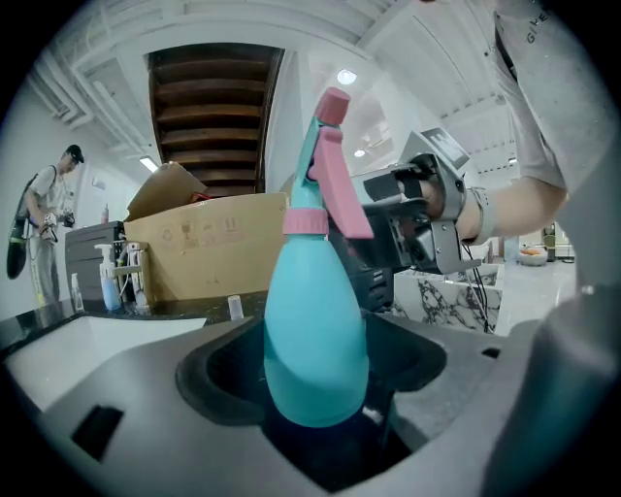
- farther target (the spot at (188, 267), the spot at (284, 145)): the spot at (284, 145)
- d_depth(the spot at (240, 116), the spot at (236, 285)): 78 cm
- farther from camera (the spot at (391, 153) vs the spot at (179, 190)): the spot at (391, 153)
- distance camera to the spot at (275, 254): 40 cm
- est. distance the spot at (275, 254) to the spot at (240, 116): 172 cm
